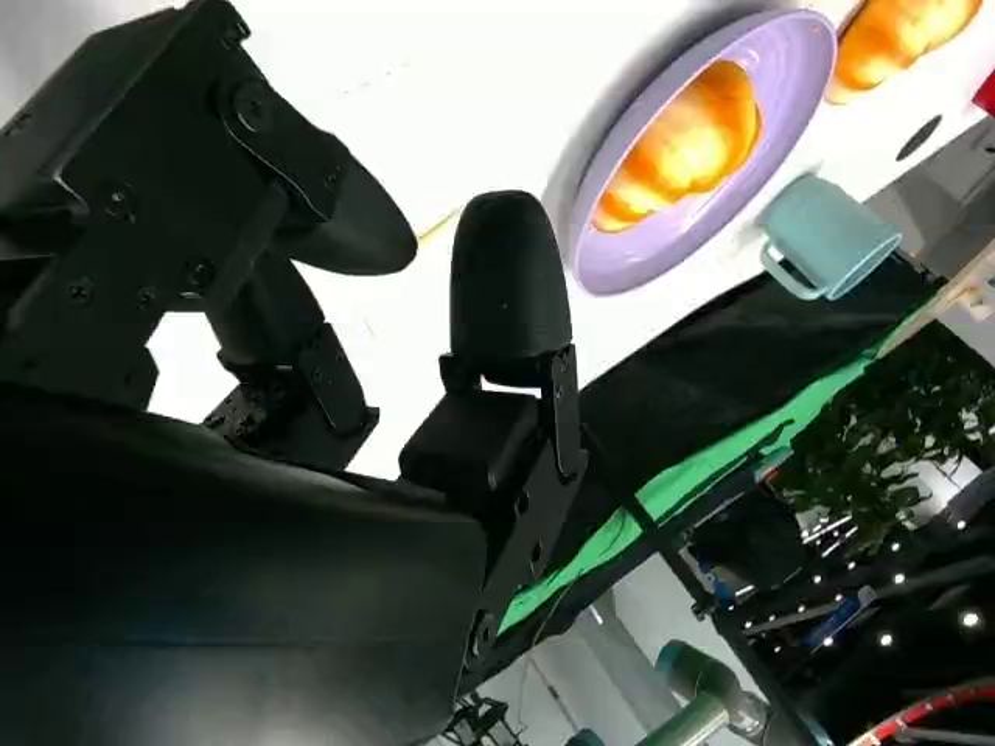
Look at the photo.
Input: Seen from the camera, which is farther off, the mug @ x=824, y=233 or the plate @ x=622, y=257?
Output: mug
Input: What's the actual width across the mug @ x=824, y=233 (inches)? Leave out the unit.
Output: 4.3
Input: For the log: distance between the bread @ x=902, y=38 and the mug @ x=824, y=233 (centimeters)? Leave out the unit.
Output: 17.8
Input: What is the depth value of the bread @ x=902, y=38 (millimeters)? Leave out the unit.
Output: 366
